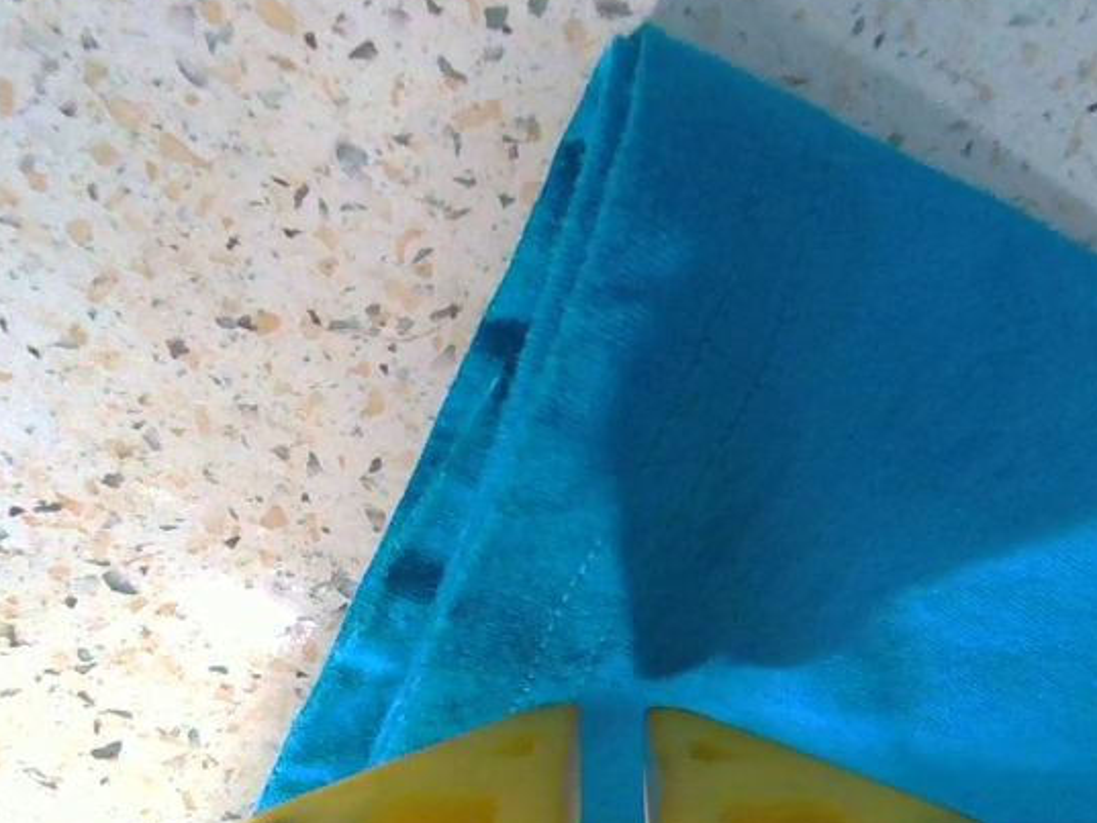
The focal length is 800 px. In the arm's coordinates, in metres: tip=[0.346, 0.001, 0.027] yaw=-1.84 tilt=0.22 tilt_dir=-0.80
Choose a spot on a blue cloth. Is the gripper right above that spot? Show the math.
Blue cloth: at (816, 454)
Going straight down, the gripper lands at: (604, 709)
Error right in the image ≈ 0.024 m
Error up in the image ≈ 0.035 m
Image right, in the arm's axes = (cos(yaw), sin(yaw)) = (cos(-1.84), sin(-1.84)) = (-0.266, -0.964)
Image up, in the arm's axes = (-sin(yaw), cos(yaw)) = (0.964, -0.266)
Move = error right · image right + error up · image up = 0.024 · (-0.266, -0.964) + 0.035 · (0.964, -0.266) = (0.027, -0.032) m
Goal = tip + move = (0.346, 0.001) + (0.027, -0.032) = (0.373, -0.031) m
Length of the move = √(0.027² + (-0.032)²) = 0.042 m
Lined up (within 0.02 m)? 0.042 ≥ 0.02, so no
